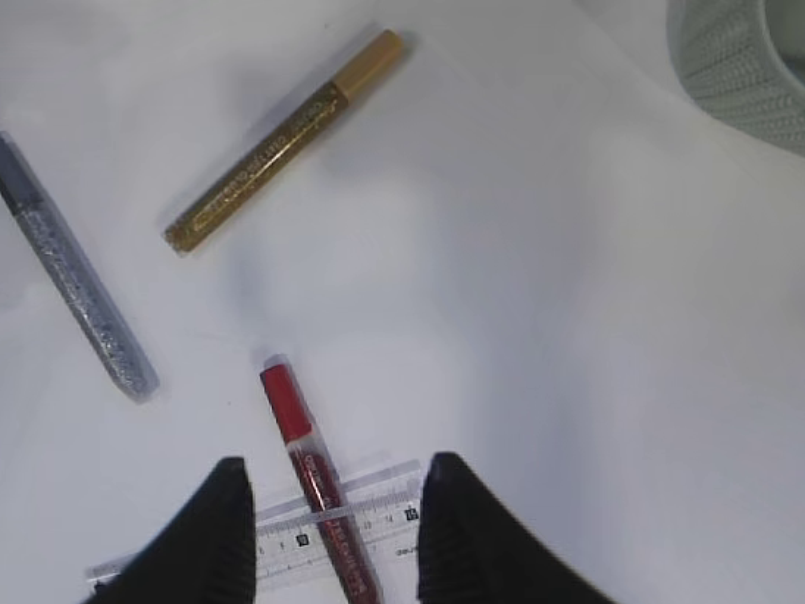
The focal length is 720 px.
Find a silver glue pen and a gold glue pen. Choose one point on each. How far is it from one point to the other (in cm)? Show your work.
Silver glue pen: at (66, 265), depth ≈ 31.6 cm
Gold glue pen: at (370, 65), depth ≈ 30.3 cm
Gap in the image plane ≈ 15.6 cm
Depth gap = 31.6 - 30.3 = 1.3 cm
Distance = √(gap in the image plane² + depth gap²) = √(15.6² + 1.3²) = 15.7 cm
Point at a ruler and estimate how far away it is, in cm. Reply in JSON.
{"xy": [384, 498], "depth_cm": 31.6}
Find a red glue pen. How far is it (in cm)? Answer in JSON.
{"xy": [298, 432], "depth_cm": 31.8}
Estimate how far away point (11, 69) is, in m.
0.320
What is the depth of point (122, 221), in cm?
32.4
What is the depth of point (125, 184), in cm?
32.2
